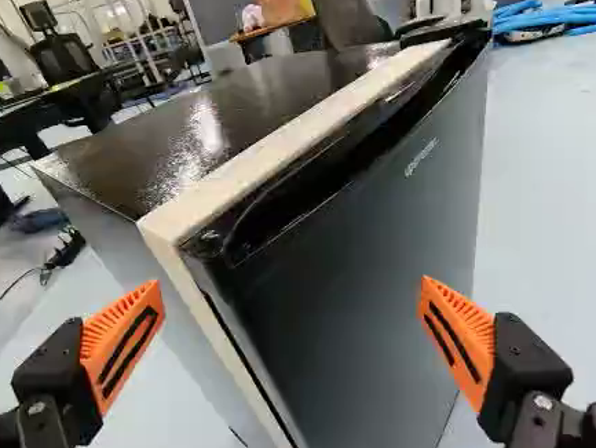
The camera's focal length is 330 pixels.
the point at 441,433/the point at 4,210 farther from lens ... The point at 4,210.
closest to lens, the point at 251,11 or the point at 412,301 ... The point at 412,301.
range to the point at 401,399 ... 46 cm.
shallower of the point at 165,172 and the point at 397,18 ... The point at 165,172.
